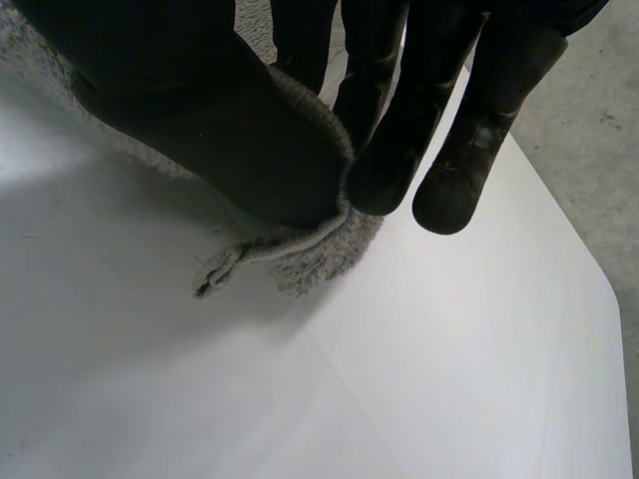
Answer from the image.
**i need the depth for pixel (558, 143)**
55.6 centimeters.

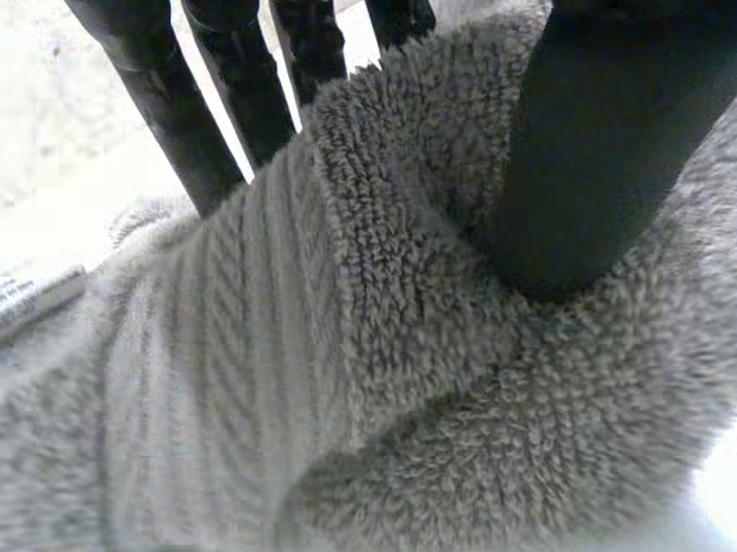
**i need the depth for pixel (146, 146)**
53.5 centimeters.

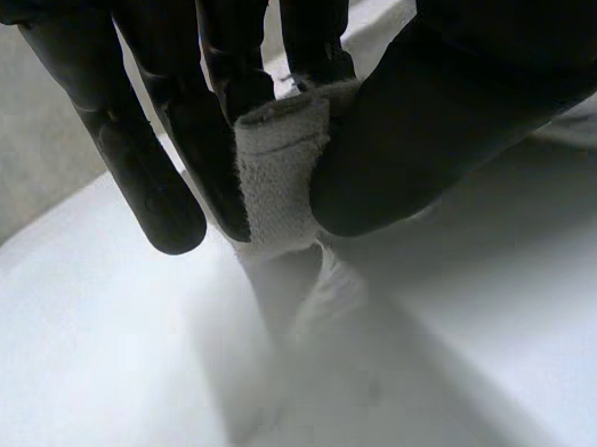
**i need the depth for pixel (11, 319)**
40.8 centimeters.

